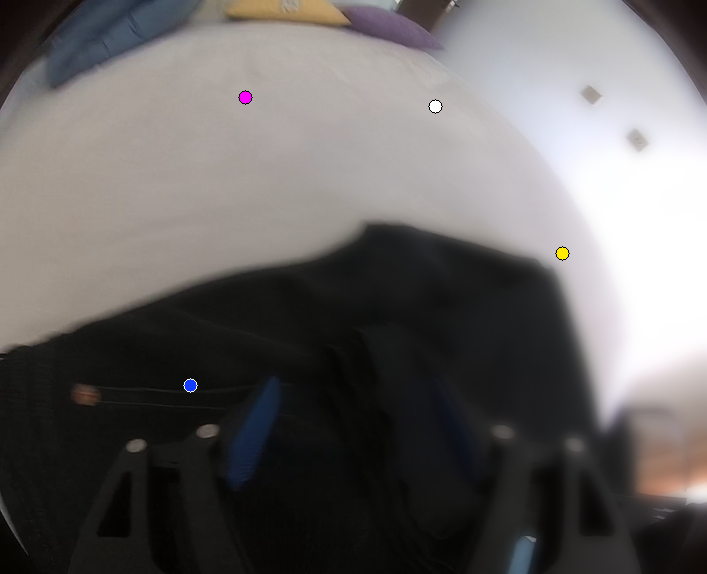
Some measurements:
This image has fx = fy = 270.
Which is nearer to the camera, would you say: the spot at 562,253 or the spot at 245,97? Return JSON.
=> {"answer": "spot at 245,97"}
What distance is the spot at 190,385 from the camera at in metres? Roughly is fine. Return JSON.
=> {"answer_m": 0.12}
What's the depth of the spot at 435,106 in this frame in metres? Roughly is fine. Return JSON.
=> {"answer_m": 0.34}
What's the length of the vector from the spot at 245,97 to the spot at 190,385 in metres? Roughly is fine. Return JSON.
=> {"answer_m": 0.30}
